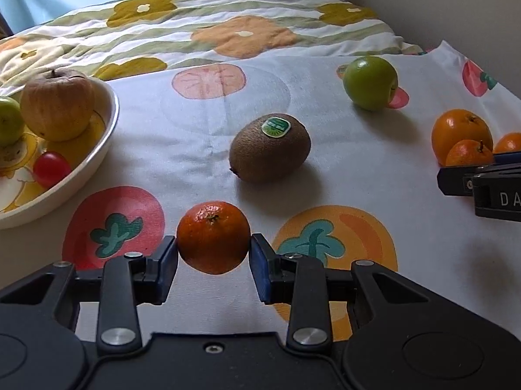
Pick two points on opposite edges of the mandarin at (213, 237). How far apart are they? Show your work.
Actual size ≈ 3.4 cm
Endpoints: (213, 201), (213, 275)
Apparent size = 275 − 201 = 74 px
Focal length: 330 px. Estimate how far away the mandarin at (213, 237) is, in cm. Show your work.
Depth = focal length × actual size ÷ apparent size = 330 × 3.4 ÷ 74 = 15.2 cm
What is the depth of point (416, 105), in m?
0.296
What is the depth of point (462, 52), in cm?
70.5
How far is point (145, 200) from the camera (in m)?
0.237
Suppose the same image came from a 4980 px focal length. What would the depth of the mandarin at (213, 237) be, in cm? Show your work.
Depth = focal length × actual size ÷ apparent size = 4980 × 3.4 ÷ 74 = 228.8 cm
